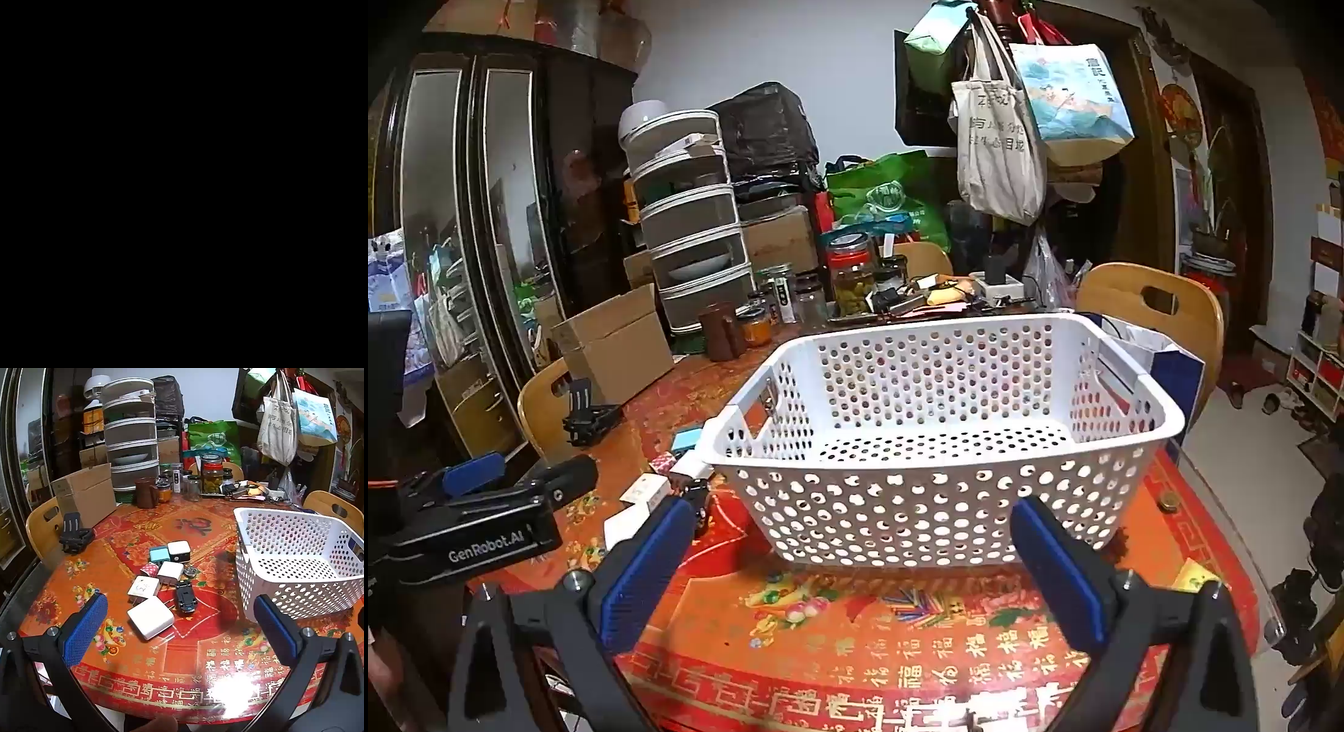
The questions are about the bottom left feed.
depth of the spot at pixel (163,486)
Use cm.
Close to 67.5 cm.
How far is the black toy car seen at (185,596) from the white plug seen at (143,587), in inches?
Approximately 3.1 in.
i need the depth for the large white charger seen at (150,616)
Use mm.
The camera is 244 mm from the large white charger seen at (150,616).
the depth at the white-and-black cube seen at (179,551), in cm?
That's 38.2 cm.
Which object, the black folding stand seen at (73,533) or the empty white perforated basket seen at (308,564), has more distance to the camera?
The black folding stand is the farther one.
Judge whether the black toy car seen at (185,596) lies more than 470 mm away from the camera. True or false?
false
